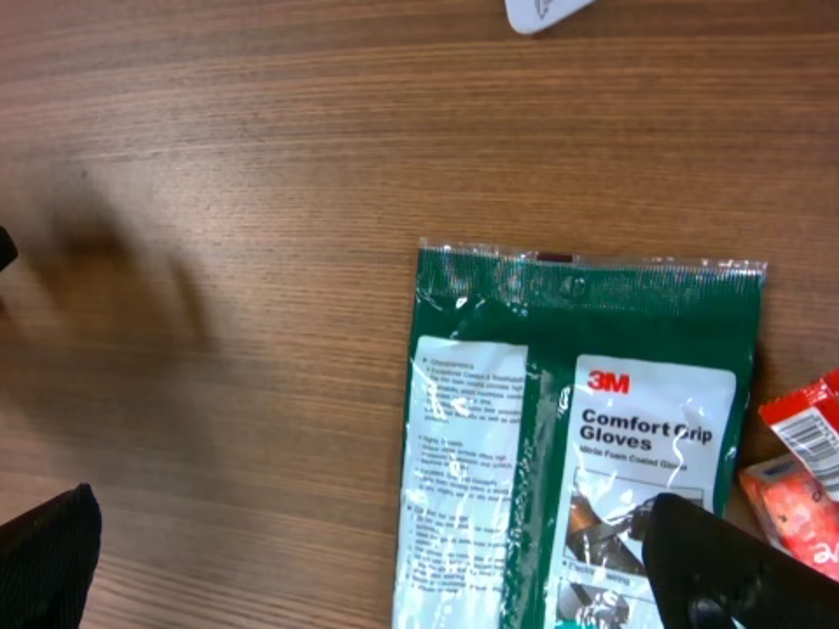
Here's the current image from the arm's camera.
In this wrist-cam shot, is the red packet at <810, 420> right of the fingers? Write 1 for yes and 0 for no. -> 1
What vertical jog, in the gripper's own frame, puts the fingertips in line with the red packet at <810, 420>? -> 47 millimeters down
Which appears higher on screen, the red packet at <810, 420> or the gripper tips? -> the red packet at <810, 420>
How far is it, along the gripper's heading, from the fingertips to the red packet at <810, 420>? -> 96 millimeters
